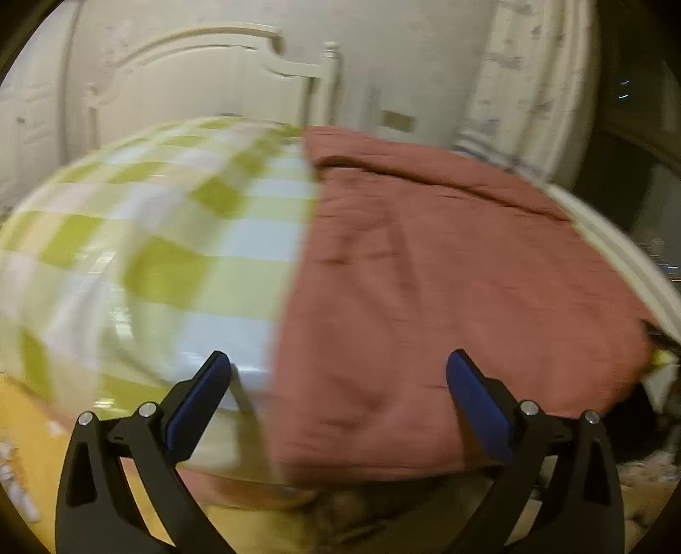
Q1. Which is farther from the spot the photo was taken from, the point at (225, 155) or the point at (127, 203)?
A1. the point at (225, 155)

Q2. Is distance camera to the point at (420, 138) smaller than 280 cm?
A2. yep

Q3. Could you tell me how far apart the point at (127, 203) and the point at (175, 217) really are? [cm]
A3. 5.5 cm

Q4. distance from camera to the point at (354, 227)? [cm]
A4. 19.1 cm

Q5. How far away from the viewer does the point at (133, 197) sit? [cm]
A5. 17.6 cm

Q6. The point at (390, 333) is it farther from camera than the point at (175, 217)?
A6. nope

